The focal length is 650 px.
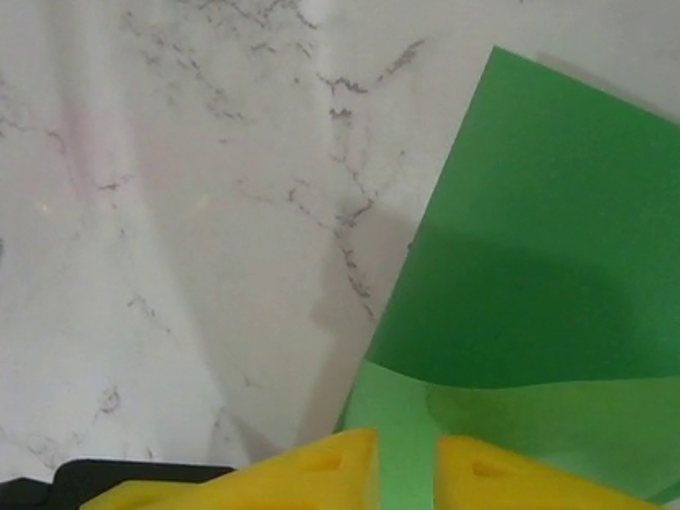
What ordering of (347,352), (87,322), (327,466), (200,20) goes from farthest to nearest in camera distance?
(87,322)
(200,20)
(347,352)
(327,466)

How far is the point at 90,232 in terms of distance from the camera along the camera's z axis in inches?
9.03

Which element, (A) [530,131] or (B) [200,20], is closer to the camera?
(A) [530,131]

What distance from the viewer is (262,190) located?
168mm

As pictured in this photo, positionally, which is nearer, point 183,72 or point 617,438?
point 617,438

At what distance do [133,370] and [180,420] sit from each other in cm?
2.8

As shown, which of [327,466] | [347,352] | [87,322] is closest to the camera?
[327,466]

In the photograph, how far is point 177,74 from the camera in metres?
0.192

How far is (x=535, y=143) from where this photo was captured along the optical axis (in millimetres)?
106

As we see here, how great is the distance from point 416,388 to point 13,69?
0.752 ft

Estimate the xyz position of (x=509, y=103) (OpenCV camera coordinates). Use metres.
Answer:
(0.031, -0.027, 0.113)

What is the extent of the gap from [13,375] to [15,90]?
11.5cm

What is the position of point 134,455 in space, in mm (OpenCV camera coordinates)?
(-64, 63, 215)

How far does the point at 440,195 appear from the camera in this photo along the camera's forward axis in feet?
0.400

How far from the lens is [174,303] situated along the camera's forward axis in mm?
197

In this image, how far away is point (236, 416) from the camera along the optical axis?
179mm

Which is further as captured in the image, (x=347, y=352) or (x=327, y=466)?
(x=347, y=352)

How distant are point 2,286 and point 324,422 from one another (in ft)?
0.610

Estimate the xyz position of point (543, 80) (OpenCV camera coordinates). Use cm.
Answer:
(3.6, -3.1, 11.0)

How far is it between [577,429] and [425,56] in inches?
3.09

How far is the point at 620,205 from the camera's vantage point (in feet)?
0.311

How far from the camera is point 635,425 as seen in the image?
0.095 metres

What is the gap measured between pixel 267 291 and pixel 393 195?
47 millimetres
